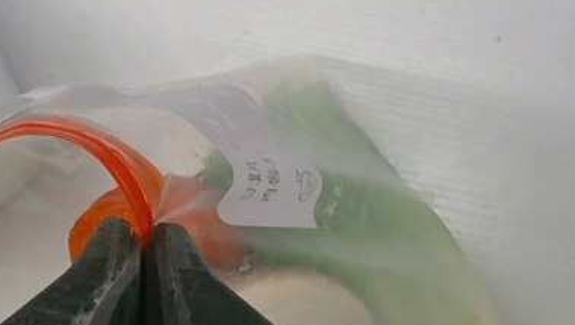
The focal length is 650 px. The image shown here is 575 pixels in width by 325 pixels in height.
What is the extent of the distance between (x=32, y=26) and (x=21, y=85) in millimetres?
48

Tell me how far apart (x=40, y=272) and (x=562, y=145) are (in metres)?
0.330

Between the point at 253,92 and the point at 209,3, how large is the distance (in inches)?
3.08

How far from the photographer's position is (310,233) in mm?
377

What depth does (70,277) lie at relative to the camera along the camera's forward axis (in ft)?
0.330

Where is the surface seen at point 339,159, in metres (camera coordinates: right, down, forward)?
(0.028, -0.002, 0.394)

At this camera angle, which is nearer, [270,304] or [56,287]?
[56,287]

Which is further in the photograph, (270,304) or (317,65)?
(317,65)

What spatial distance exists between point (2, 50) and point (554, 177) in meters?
0.383

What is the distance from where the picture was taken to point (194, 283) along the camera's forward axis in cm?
10.2

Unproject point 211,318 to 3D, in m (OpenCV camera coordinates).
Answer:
(-0.011, 0.021, 0.088)

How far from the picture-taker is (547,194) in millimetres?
380

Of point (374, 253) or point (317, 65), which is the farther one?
point (317, 65)

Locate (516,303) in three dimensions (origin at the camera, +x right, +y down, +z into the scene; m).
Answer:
(0.116, 0.073, 0.372)

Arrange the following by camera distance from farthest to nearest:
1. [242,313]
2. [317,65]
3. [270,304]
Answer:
[317,65] > [270,304] > [242,313]

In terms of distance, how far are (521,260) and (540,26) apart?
0.432ft

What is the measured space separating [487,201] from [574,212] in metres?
0.041

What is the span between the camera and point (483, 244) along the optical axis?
381 millimetres

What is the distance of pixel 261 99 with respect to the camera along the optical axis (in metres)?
0.414

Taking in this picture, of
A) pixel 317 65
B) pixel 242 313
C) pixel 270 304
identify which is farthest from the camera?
pixel 317 65

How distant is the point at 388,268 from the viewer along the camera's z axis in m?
0.375

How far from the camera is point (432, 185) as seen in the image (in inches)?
15.46

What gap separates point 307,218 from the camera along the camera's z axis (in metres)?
0.377
